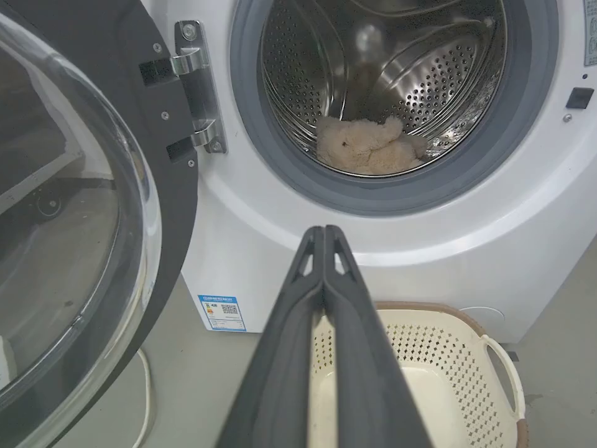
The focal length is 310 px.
Which is nearer to the camera, would you say: the surface at [83, 377] or the surface at [254, 208]?
Answer: The surface at [83, 377]
Camera-to-surface at [499, 147] range? Answer in cm. No need to be exact. Spell it out.
Answer: Thirty-three centimetres
The surface at [58, 302]: less than 50 centimetres from camera? (yes/no)
Answer: Yes
ok so the surface at [590, 381] and the surface at [4, 126], which one is further away from the camera in this shot
Answer: The surface at [590, 381]
how far the surface at [499, 147] from the surface at [83, 377]
Answer in cm. No need to be exact. Spell it out.
Answer: Forty-five centimetres
From this vantage point, how far off is the surface at [429, 60]? Answer in cm. No need to be exact. Spell it out.
Answer: Sixty-one centimetres
